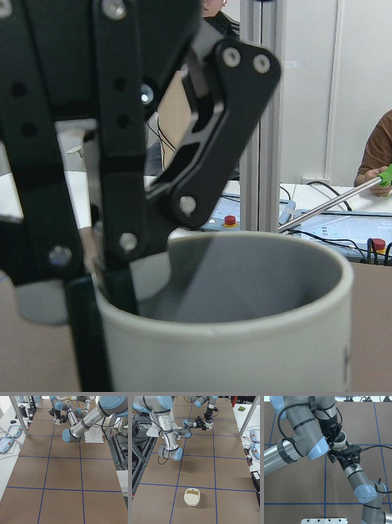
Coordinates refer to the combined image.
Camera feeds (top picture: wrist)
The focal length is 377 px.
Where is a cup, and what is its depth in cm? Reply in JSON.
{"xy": [259, 326], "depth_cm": 8.7}
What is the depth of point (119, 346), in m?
0.099
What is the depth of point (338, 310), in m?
0.099
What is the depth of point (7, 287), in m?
0.601
